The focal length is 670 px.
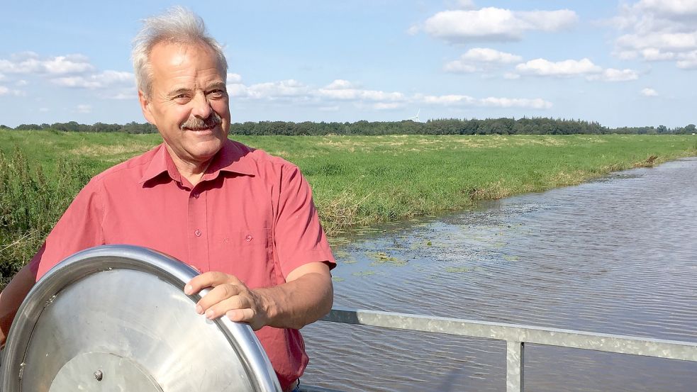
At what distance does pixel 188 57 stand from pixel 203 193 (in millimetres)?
340

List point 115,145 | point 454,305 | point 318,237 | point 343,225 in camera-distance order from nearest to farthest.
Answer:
1. point 318,237
2. point 454,305
3. point 343,225
4. point 115,145

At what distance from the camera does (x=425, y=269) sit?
1050cm

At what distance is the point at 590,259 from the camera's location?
37.2ft

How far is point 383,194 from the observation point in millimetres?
16984

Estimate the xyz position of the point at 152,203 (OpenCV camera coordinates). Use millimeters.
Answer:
(-499, 20, 1722)

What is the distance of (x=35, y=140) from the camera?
94.0ft

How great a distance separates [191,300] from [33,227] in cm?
698

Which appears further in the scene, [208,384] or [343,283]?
[343,283]

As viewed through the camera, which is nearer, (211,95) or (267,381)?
(267,381)

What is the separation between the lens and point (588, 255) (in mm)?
11664

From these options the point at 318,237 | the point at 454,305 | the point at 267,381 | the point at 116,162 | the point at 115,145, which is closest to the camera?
the point at 267,381

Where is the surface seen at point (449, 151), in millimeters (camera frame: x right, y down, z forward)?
(6870, -3048, 46031)

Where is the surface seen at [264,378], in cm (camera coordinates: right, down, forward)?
(-14, 30, 112)

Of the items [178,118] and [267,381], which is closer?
[267,381]

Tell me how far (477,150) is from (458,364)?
42175 millimetres

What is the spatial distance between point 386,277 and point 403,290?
30.9 inches

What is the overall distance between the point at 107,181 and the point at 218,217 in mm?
317

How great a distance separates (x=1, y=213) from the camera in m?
7.27

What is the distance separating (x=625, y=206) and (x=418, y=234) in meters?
8.21

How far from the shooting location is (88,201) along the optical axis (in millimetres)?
1720

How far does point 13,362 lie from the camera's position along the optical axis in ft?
4.57

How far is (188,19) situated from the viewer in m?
1.67
